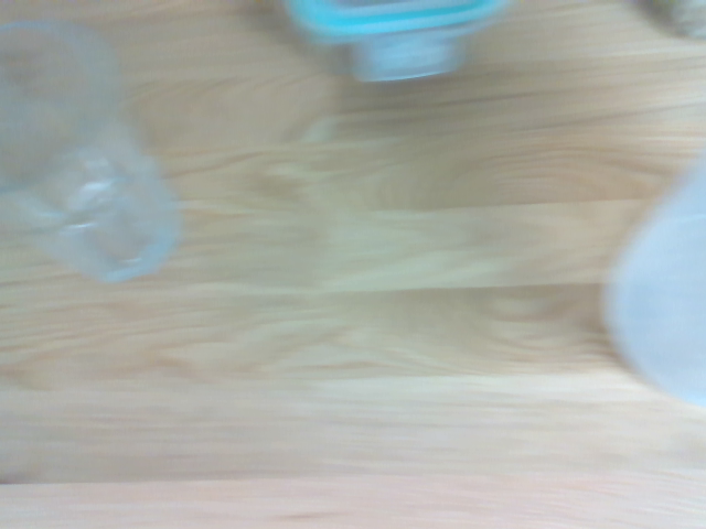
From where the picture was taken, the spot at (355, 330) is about 36.9 centimeters away.
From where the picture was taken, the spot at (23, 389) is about 36.9 centimeters away.
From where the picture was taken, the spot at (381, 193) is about 39.7 centimeters away.
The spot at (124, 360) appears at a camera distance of 37.1 centimeters.
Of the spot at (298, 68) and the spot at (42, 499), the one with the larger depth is the spot at (298, 68).
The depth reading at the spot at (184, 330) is 37.5 centimeters.
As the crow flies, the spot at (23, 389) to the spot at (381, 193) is 22.7 centimeters.
